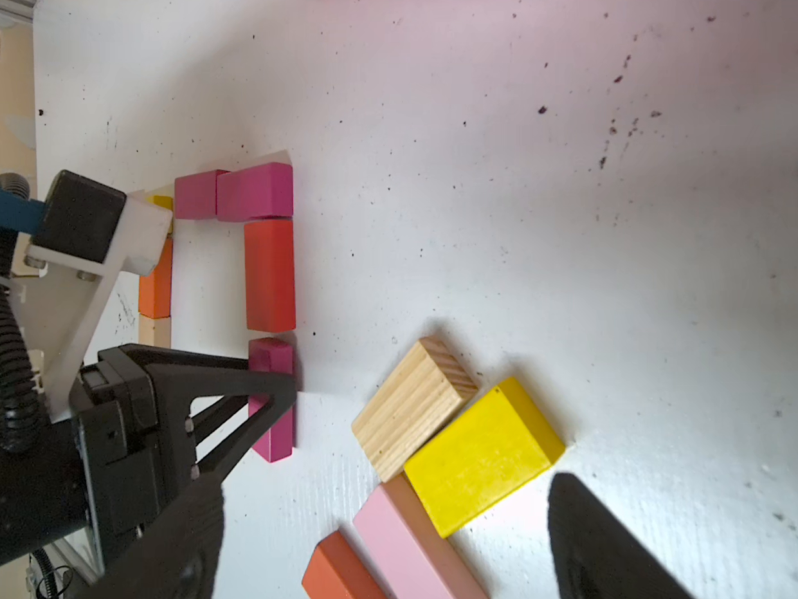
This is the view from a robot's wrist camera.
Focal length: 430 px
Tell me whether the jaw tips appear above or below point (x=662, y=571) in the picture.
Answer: The jaw tips appear above point (x=662, y=571) in the picture.
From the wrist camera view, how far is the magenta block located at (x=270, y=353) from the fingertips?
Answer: It measures 0.159m.
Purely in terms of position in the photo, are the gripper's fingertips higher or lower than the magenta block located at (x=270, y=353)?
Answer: In the photo, the gripper's fingertips appear lower than the magenta block located at (x=270, y=353).
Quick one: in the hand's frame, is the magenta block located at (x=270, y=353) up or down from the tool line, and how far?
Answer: Go 0.065m down.
